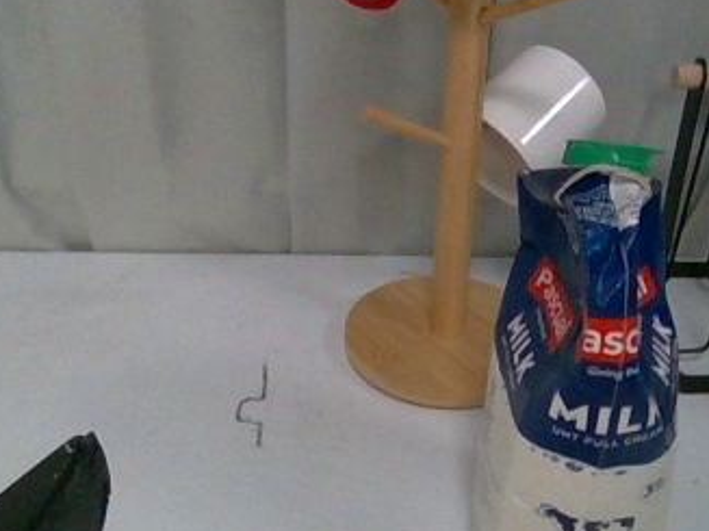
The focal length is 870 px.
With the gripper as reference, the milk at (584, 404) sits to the right.
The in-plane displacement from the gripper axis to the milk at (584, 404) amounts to 7 cm right and 12 cm down.
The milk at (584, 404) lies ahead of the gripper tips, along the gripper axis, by 15 cm.
